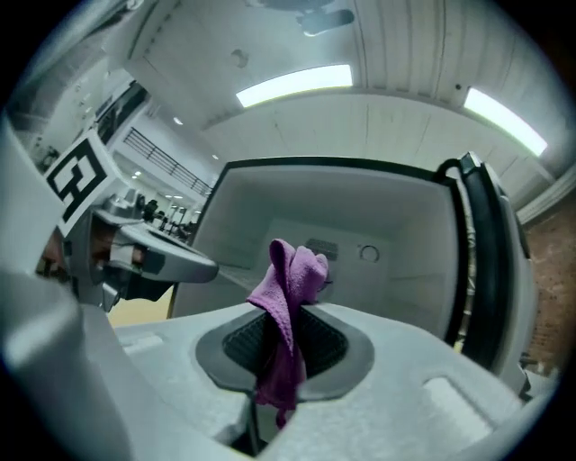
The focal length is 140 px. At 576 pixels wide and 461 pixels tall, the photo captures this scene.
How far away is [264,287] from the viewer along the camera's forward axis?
9.7cm

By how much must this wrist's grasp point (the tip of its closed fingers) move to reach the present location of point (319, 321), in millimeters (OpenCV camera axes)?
(24, -1, -38)

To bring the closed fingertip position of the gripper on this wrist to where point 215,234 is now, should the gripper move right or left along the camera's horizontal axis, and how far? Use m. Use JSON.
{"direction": "left", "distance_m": 0.145}

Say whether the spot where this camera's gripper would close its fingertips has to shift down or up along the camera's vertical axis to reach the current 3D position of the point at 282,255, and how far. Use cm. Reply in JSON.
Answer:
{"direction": "up", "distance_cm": 3.4}

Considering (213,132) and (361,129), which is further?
(213,132)

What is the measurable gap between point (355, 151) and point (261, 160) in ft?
7.050

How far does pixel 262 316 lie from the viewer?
0.076 metres

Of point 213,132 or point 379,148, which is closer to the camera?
point 379,148

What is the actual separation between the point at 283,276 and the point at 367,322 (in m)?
0.062

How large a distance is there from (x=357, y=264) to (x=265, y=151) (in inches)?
108.32

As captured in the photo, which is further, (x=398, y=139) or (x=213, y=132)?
(x=213, y=132)

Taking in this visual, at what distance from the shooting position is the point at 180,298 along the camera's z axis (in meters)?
0.207

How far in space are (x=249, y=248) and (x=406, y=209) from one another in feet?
1.174

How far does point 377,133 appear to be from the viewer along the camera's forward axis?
52.66 inches

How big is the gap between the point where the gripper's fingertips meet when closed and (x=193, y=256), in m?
0.096

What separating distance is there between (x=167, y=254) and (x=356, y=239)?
0.362 metres

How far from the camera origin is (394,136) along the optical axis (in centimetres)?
124.7

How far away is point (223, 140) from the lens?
93.86 inches

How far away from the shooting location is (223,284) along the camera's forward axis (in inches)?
11.76

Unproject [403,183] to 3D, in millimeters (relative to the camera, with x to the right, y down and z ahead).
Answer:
(143, -60, 136)

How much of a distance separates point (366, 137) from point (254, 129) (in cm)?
174.5

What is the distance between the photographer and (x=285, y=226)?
0.408m

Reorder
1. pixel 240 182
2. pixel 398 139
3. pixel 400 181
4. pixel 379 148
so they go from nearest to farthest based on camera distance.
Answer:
pixel 400 181
pixel 240 182
pixel 398 139
pixel 379 148

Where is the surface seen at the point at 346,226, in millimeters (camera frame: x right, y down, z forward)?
(141, -12, 325)

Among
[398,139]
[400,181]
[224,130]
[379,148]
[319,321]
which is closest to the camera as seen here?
[319,321]

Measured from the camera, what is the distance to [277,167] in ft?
0.696

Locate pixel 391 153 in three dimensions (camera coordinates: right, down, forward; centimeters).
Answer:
(144.0, -109.5, 149.4)
